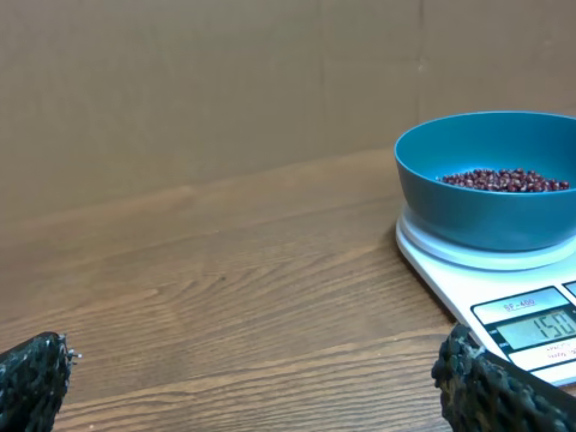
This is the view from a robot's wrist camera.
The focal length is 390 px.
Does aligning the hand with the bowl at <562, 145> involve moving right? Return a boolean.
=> True
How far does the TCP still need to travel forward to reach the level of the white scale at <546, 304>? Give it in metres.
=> Roughly 0.150 metres ahead of the tips.
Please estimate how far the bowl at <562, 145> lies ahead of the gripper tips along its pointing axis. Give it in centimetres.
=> 26.9 centimetres from the fingertips.
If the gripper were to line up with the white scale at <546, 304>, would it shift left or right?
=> That's right.
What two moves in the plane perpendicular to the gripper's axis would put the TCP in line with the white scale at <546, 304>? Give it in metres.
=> Go 0.206 metres to the right and 0.105 metres down.
